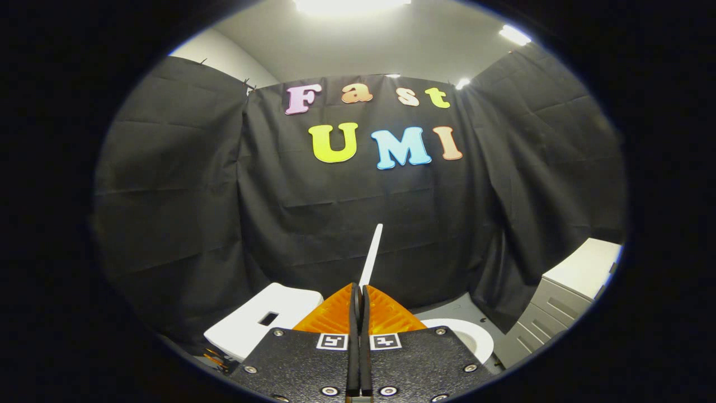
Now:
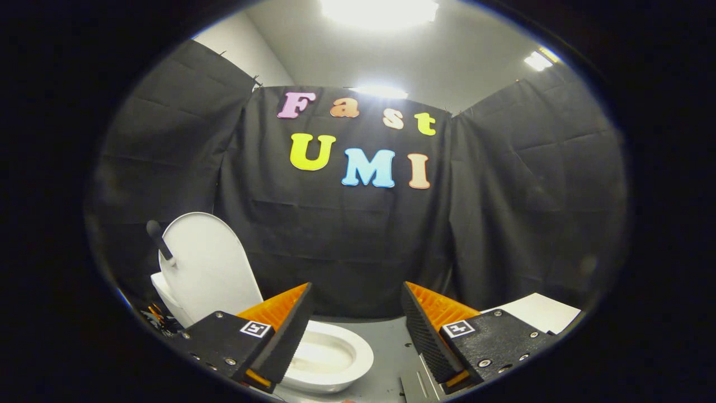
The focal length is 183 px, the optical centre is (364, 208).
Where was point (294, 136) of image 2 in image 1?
[312, 130]
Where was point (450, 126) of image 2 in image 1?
[459, 97]
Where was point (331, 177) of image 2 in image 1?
[364, 164]
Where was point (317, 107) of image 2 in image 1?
[326, 97]
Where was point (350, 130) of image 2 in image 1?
[369, 114]
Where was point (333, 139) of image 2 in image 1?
[355, 125]
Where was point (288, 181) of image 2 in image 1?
[318, 178]
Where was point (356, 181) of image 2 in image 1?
[392, 163]
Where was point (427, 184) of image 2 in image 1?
[460, 154]
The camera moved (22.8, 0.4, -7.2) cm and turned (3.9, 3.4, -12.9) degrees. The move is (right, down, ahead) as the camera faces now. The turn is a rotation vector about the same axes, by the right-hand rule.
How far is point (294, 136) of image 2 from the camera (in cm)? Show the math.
Match in image 1: (312, 130)
Lens distortion: too large to triangulate
Depth by eye ~ 118.6 cm
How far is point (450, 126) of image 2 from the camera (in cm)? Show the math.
Match in image 1: (459, 97)
Lens distortion: too large to triangulate
Depth by eye ~ 138.5 cm
